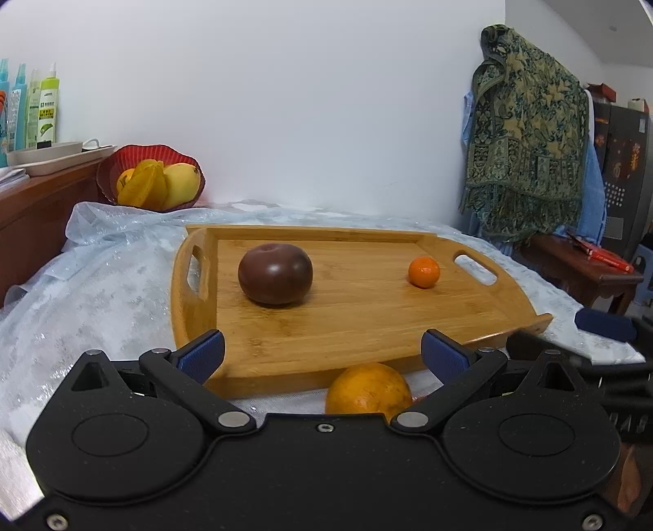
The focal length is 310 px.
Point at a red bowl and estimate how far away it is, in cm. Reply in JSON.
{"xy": [122, 159], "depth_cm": 50.2}
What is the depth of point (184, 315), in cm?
19.3
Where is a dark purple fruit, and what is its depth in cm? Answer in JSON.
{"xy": [275, 273], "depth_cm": 24.8}
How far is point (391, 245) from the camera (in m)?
0.453
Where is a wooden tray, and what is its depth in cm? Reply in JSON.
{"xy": [347, 326], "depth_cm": 25.5}
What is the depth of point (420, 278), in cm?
33.0
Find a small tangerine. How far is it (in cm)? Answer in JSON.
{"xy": [424, 272], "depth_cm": 32.8}
